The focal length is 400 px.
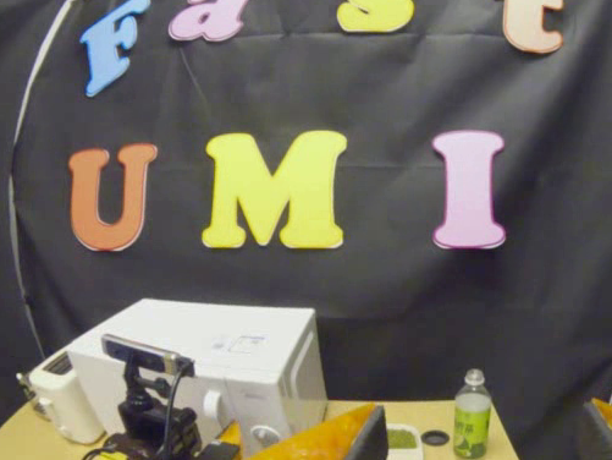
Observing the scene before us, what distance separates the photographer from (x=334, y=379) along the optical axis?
954 mm

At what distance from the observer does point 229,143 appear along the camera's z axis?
958mm

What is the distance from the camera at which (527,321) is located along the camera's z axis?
0.835 m

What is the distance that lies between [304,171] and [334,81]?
0.804ft

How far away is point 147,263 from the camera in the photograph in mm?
1002

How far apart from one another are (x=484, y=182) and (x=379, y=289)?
0.363 m

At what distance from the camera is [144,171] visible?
1.001m

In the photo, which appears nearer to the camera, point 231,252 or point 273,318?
point 273,318

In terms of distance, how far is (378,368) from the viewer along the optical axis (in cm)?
92.9

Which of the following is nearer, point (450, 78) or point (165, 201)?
point (450, 78)

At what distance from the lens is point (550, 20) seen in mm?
734

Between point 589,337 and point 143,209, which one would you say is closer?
point 589,337

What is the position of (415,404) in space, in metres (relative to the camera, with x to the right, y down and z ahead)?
(0.240, 0.466, 0.847)

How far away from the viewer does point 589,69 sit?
2.368 ft

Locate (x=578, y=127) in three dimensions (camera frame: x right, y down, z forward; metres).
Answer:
(0.599, -0.301, 0.758)

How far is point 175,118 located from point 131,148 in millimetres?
149

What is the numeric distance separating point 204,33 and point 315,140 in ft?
1.560

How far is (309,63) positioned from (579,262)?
842 mm

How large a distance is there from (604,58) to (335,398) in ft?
3.930

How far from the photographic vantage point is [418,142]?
857mm

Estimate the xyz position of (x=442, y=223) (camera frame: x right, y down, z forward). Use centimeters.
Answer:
(30.2, -2.1, 85.9)
